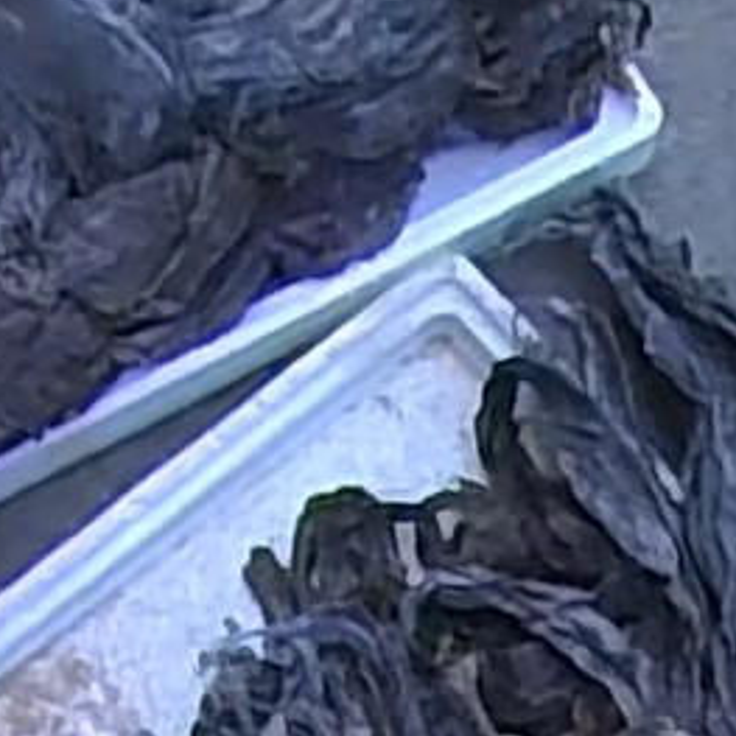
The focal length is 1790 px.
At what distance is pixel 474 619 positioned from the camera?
123.3 centimetres

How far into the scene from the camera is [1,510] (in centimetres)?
124.4

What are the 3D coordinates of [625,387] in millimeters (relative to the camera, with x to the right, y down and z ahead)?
(180, 14, 1261)

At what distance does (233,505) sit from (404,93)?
1.017 feet

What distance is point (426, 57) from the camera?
1.263 m

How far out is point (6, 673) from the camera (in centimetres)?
121.9

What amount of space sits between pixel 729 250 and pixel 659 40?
7.06 inches

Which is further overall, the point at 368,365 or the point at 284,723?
the point at 368,365

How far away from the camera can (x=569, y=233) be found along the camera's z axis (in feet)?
4.283

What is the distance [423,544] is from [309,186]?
262 millimetres

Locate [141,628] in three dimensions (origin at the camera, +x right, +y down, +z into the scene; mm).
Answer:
(-158, 181, 1233)

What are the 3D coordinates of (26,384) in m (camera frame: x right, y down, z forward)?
(-0.228, 0.011, 1.192)

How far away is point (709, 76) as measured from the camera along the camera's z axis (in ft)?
4.590

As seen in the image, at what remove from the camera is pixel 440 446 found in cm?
128.7

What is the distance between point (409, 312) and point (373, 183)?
0.095 m

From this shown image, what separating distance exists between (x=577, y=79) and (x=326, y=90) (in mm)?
200

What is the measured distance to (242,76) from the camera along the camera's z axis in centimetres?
120.7

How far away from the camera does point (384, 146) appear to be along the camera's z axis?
4.144ft

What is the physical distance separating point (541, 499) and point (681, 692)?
0.553 feet

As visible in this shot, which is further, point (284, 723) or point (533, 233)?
point (533, 233)

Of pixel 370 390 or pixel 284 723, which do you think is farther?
pixel 370 390
